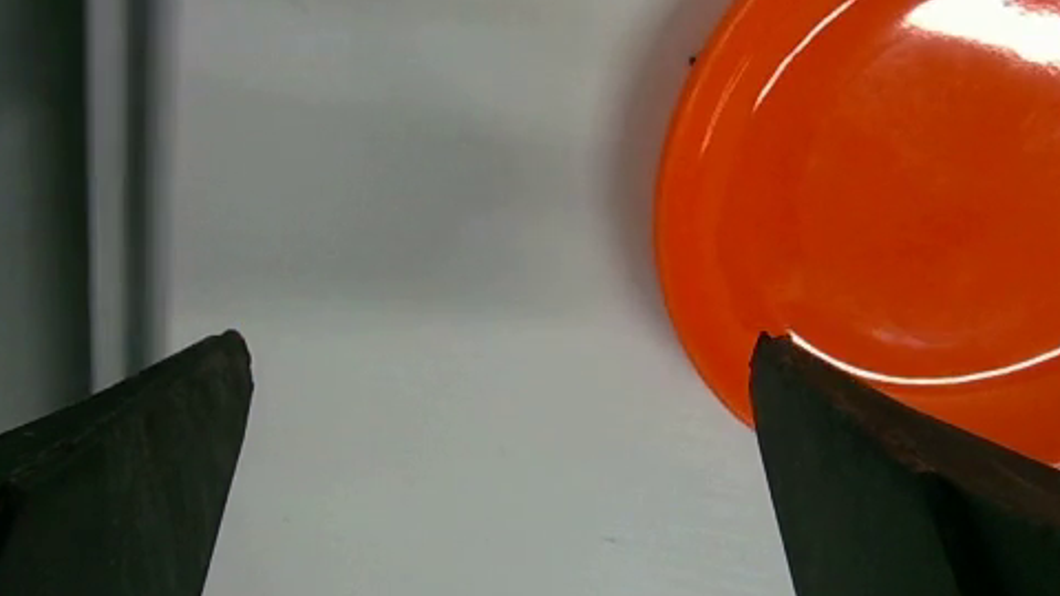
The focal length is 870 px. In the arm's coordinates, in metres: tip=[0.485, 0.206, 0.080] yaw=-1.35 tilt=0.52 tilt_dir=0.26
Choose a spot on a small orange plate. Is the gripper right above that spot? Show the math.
Small orange plate: at (948, 168)
Going straight down, the gripper lands at: (512, 233)
Offset right in the picture ≈ 0.098 m
Offset up in the picture ≈ 0.019 m
Picture right, in the arm's axes = (cos(yaw), sin(yaw)) = (cos(-1.35), sin(-1.35)) = (0.219, -0.976)
Picture up, in the arm's axes = (-sin(yaw), cos(yaw)) = (0.976, 0.219)
Move = offset right · picture right + offset up · picture up = 0.098 · (0.219, -0.976) + 0.019 · (0.976, 0.219) = (0.040, -0.091) m
Target = tip + move = (0.485, 0.206) + (0.040, -0.091) = (0.525, 0.115) m
Distance to move = √(0.040² + (-0.091)²) = 0.099 m
Lined up (within 0.02 m)? 0.099 ≥ 0.02, so no
